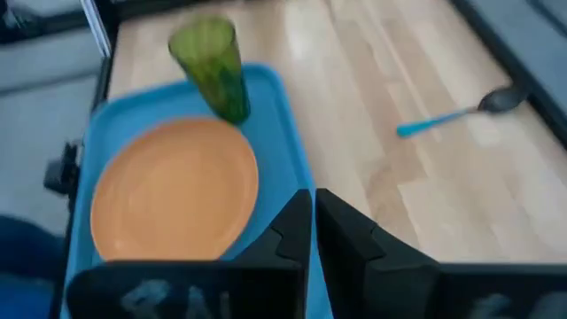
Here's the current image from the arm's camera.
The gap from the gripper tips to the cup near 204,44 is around 38 centimeters.
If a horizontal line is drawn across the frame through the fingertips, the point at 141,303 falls below it.
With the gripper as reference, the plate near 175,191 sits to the left.
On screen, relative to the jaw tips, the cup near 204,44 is higher.
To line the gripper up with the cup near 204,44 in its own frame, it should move 13 centimeters to the left and 7 centimeters up.
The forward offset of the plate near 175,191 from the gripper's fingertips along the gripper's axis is 30 centimeters.
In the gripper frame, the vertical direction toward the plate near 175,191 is down.
